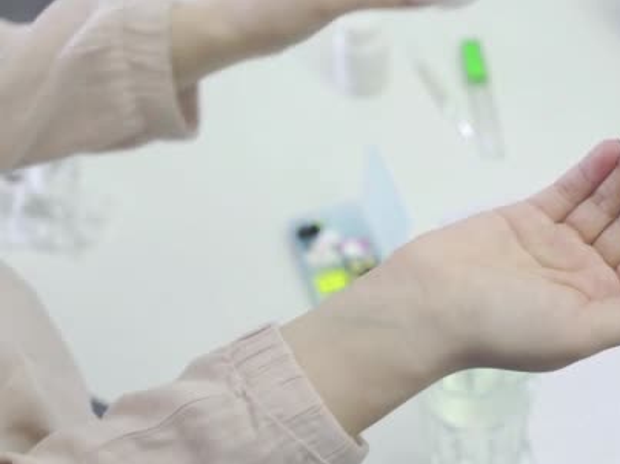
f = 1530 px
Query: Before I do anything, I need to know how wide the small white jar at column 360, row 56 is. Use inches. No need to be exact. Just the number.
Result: 2
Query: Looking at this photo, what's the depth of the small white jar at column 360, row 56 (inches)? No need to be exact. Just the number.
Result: 51
